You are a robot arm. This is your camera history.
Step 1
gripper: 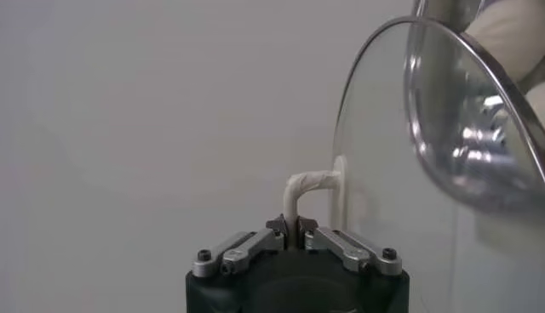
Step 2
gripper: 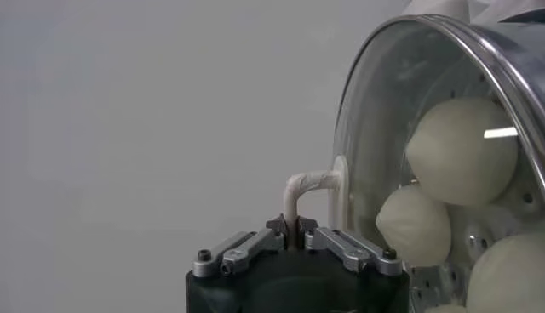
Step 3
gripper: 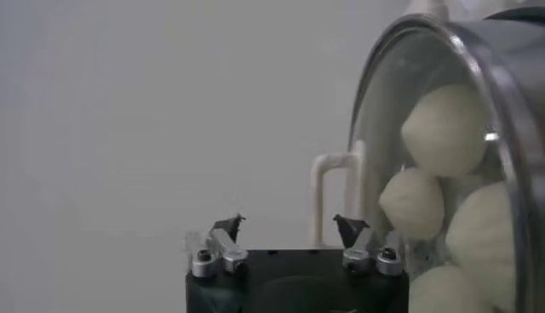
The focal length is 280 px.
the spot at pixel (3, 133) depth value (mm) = 614
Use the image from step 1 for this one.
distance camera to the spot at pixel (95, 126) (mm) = 552
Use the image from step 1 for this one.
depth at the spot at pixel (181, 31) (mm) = 540
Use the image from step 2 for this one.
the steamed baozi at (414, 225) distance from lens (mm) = 226
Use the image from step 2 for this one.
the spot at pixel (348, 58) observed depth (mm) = 562
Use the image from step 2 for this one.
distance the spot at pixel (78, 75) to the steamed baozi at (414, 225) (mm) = 624
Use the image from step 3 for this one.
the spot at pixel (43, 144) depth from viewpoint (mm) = 616
